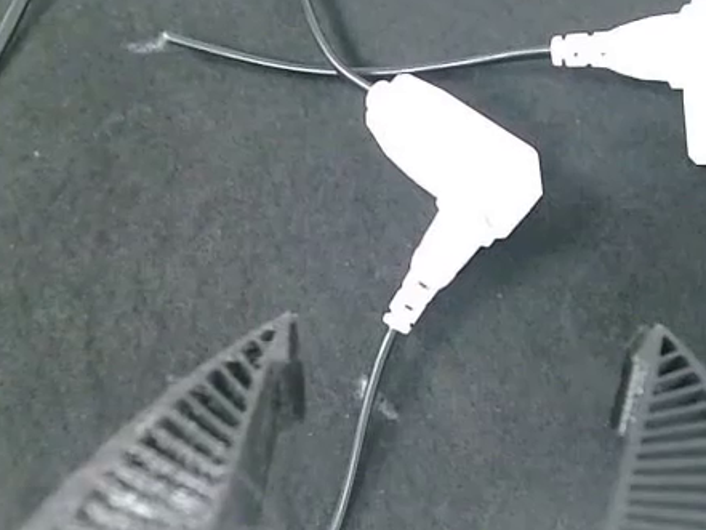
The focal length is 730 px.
Operator: What depth does the camera see the white angled connector at (461, 176) at? (in millimetres) Tell me briefly.
Robot: Roughly 200 mm from the viewpoint.
Operator: does pixel (545, 188) sit closer to the lens than pixel (200, 76) does
(yes/no)
Robot: yes
Operator: Which is further into the scene, pixel (549, 245) or pixel (119, 505)? Tell me briefly.
Robot: pixel (549, 245)
Operator: Pixel (37, 447) is how far from the camera? (in millimetres) Tell me briefly.
Robot: Approximately 226 mm.
Operator: Pixel (215, 90) is how far from the camera? (in millimetres) Tell me briefly.
Robot: Its depth is about 250 mm.
